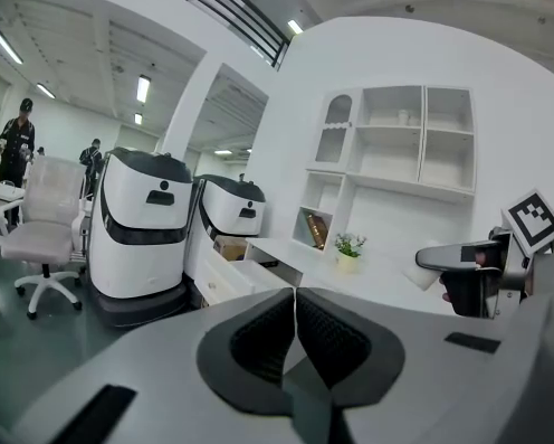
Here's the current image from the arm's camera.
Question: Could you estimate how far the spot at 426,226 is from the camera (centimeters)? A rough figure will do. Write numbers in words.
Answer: seventy-seven centimetres

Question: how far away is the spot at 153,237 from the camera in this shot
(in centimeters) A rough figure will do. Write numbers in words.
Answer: eighty-eight centimetres

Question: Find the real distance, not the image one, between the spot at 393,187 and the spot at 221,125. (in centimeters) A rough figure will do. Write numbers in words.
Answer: four hundred thirty-seven centimetres

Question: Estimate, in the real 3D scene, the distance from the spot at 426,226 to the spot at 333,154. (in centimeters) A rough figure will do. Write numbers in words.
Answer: seventy-two centimetres

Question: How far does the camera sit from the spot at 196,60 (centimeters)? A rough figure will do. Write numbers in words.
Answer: one hundred sixty-three centimetres

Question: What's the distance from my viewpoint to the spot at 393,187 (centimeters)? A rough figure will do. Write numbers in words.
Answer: eighty-five centimetres

